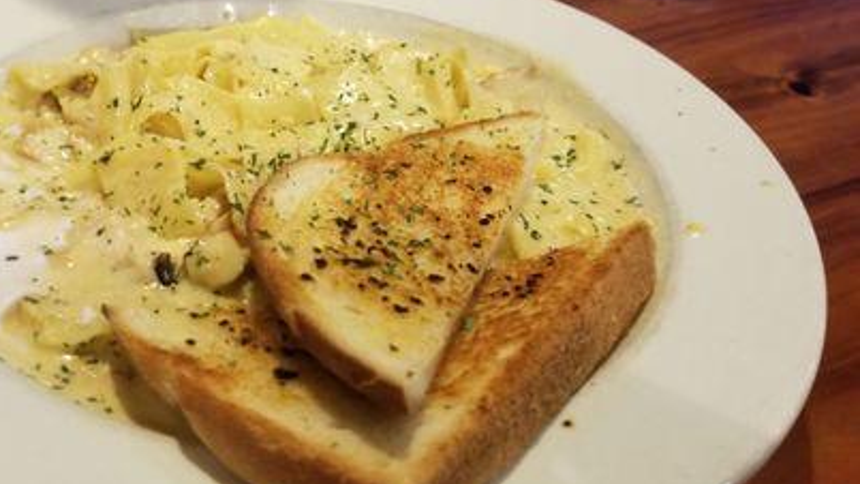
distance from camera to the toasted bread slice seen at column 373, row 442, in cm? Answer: 38.0
